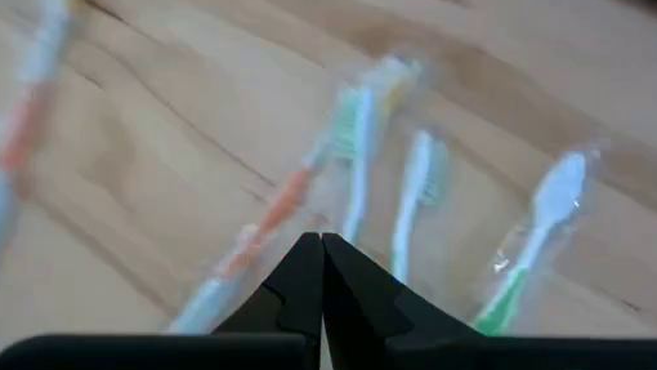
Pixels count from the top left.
### Please say if the toothbrush at pixel 557,200 is on the left or right of the tool.
right

### Along the approach direction, how far is the toothbrush at pixel 557,200 past the fingertips (millimeters)? Just the number.
54

